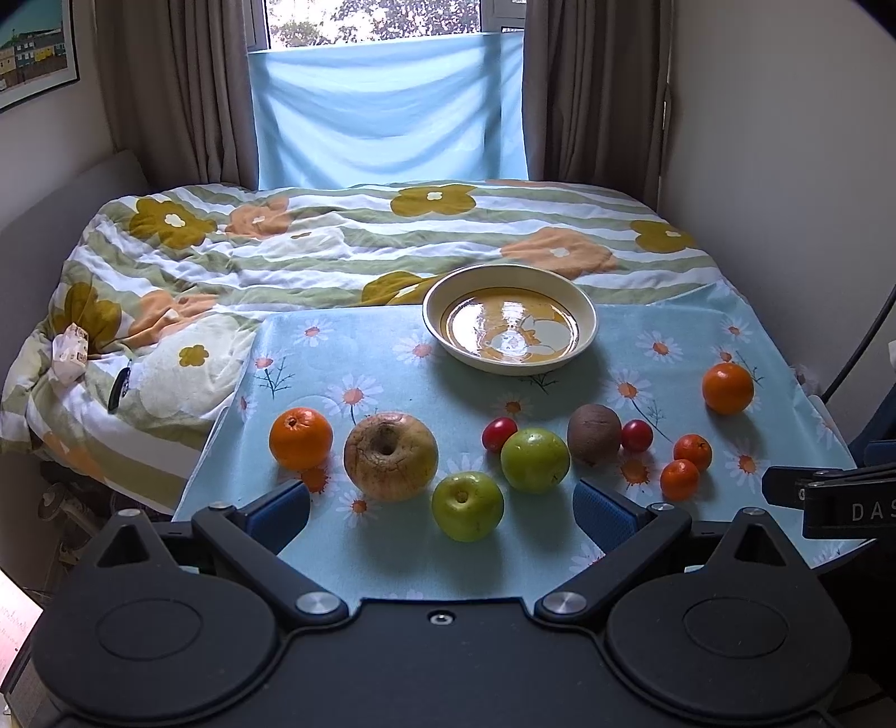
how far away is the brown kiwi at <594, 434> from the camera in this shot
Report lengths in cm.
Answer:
33.6cm
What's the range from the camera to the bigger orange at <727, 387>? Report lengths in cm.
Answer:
35.9cm
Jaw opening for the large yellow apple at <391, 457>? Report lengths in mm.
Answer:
72mm
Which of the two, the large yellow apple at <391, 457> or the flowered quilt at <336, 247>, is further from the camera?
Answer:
The flowered quilt
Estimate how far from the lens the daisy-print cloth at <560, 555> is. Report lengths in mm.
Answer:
296mm
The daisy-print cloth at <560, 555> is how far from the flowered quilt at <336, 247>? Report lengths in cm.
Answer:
98.3cm
